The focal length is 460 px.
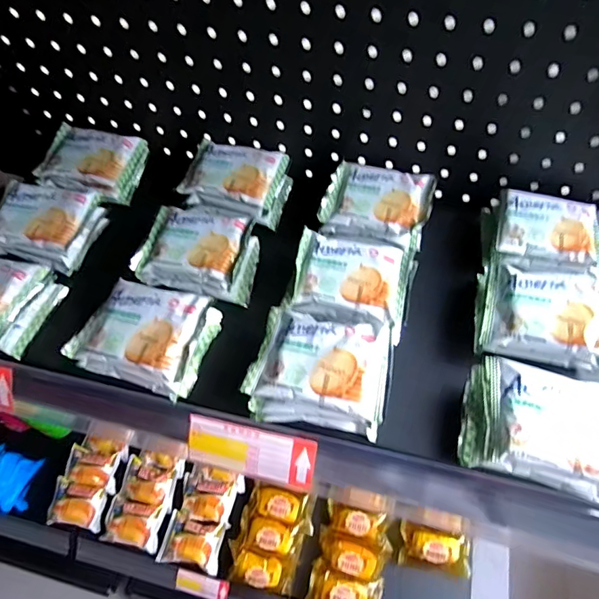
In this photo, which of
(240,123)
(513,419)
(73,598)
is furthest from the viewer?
(73,598)

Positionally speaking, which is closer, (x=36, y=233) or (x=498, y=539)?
(x=36, y=233)

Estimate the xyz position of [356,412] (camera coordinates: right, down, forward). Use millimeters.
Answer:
(36, 71, 288)

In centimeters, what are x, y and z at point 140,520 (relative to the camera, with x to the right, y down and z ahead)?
(-27.4, 38.2, 79.0)

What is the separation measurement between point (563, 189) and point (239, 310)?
29.1cm

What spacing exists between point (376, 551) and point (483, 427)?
0.565 meters

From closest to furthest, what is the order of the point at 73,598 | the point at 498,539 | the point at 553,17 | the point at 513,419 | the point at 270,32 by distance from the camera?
the point at 553,17 → the point at 270,32 → the point at 513,419 → the point at 73,598 → the point at 498,539

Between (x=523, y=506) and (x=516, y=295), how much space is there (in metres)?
1.370

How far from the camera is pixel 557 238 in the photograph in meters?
0.353

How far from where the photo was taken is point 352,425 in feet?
1.027

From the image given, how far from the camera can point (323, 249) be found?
35.7 cm

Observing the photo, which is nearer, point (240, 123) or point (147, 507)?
point (240, 123)

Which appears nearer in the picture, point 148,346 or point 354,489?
point 148,346

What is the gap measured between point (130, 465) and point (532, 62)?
879 mm

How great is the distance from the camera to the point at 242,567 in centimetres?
73.8

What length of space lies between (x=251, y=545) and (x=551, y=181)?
0.698m

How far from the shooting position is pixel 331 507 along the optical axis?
79.3cm

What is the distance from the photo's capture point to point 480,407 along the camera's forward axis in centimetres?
29.8

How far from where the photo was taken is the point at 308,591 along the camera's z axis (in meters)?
0.731

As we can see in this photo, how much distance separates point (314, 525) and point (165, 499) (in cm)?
26.8

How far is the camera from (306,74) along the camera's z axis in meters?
0.156

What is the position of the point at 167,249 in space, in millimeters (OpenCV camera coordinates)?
(-104, -40, 362)

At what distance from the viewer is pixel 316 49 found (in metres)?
0.147
